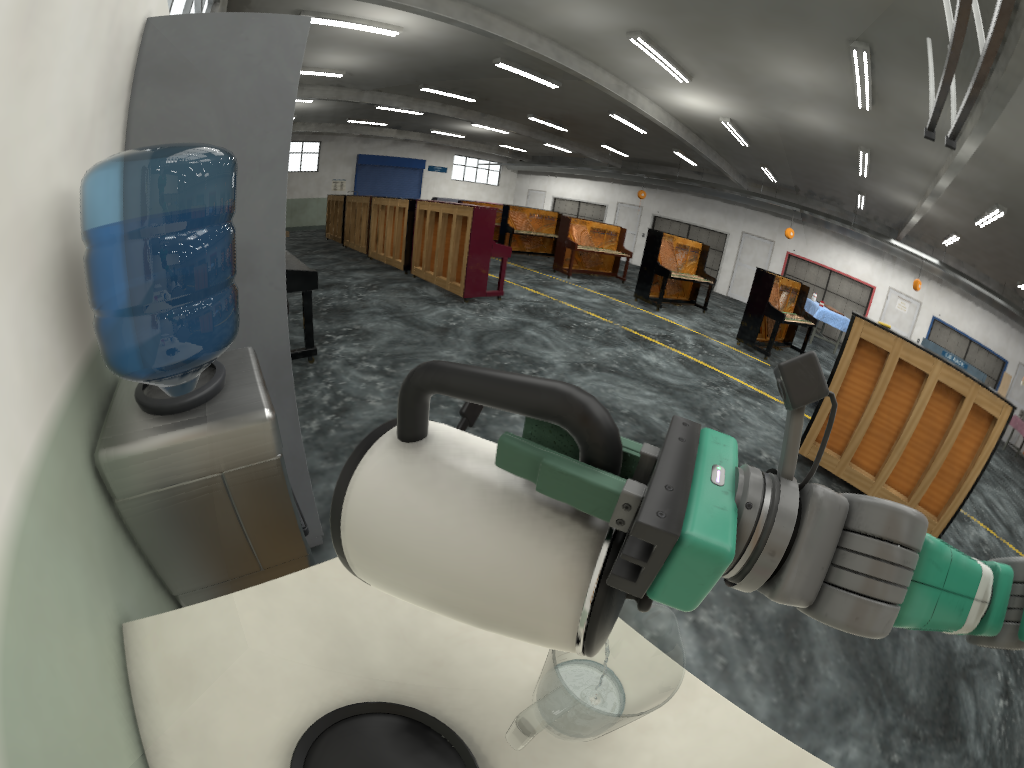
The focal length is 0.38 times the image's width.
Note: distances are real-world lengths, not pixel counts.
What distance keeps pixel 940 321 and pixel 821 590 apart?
11743 mm

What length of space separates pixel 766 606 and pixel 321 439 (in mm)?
2406

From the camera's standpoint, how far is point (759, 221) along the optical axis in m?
8.737

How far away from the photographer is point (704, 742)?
0.266m

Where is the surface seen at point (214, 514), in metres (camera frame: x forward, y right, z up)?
(0.493, -0.497, -0.218)

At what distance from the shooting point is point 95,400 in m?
0.374

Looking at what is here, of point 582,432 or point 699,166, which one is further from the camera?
point 699,166

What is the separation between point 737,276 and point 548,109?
7002mm

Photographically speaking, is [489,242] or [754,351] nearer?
[489,242]

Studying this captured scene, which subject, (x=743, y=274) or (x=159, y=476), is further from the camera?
(x=743, y=274)

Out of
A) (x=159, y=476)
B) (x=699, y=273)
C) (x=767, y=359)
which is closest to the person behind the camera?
(x=159, y=476)

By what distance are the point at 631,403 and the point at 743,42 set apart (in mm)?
3698

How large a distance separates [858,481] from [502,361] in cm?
306.6

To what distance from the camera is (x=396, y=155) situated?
11.644m

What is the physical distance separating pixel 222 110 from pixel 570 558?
3.662ft

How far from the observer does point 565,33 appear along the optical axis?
3109mm

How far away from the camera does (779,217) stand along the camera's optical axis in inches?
325.01

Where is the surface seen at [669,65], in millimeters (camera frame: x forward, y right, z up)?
(3182, 1821, 3682)

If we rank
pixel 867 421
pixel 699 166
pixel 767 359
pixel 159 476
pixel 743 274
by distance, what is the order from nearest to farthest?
pixel 159 476, pixel 867 421, pixel 767 359, pixel 699 166, pixel 743 274

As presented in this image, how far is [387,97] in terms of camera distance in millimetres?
6221

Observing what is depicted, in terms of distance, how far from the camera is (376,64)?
14.561ft

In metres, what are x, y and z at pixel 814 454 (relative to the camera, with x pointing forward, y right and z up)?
(2.295, 2.287, -0.533)

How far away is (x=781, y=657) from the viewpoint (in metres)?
1.039
